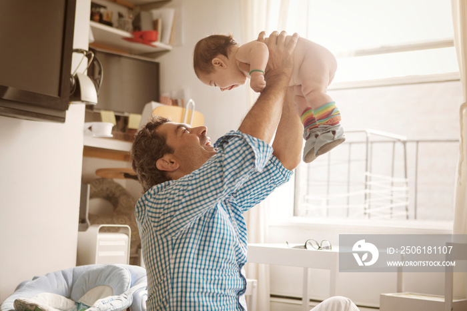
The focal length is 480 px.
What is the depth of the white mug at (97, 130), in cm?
291.4
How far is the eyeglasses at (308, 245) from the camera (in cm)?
228.9
